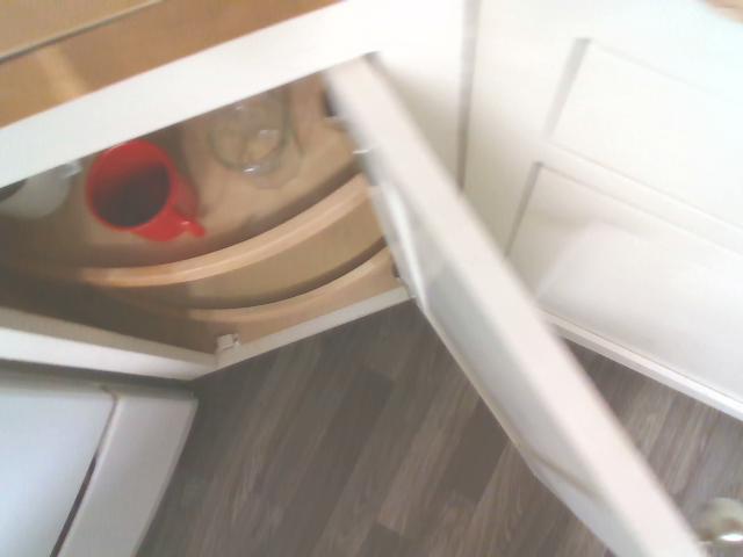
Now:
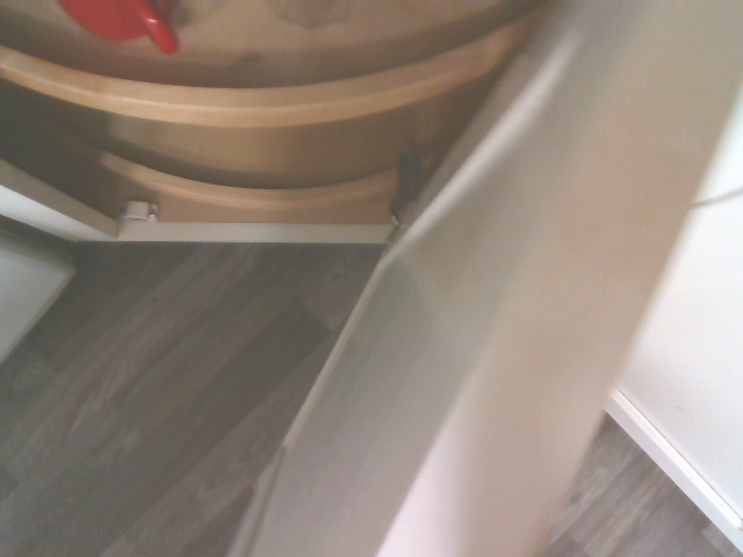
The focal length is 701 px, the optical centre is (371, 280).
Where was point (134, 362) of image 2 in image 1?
[260, 455]
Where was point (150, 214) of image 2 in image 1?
[235, 341]
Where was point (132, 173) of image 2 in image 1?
[214, 317]
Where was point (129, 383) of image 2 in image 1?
[262, 472]
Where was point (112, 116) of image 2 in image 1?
[188, 283]
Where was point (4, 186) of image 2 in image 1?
[134, 350]
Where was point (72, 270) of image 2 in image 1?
[196, 402]
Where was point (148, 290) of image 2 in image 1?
[252, 398]
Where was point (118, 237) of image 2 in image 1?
[219, 365]
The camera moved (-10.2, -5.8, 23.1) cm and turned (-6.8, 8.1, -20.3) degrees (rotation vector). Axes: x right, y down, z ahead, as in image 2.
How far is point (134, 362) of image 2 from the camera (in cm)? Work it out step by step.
In image 1: (260, 455)
Lens distortion: small
With the camera's turn undone = (260, 455) rotated by (6.8, -8.1, 20.3) degrees = (119, 308)
Parallax in y = 308 - 362 = -54 px
Pixels from centre = 308 - 280 = 28 px
Depth = (focal length * move down - pixels from centre * move ahead) / parallax = (701 * (-5.8) - 28 * 23.1) / (-54) = (-4065.8 - 646.8) / (-54) = -4712.6 / (-54) = 87.3 cm
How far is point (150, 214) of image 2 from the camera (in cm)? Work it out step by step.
In image 1: (235, 341)
Lens distortion: small
With the camera's turn undone = (235, 341) rotated by (6.8, -8.1, 20.3) degrees = (132, 189)
Parallax in y = 189 - 214 = -25 px
Pixels from centre = 189 - 280 = -91 px
Depth = (focal length * move down - pixels from centre * move ahead) / parallax = (701 * (-5.8) - (-91) * 23.1) / (-25) = (-4065.8 - (-2102.1)) / (-25) = -1963.7 / (-25) = 78.5 cm
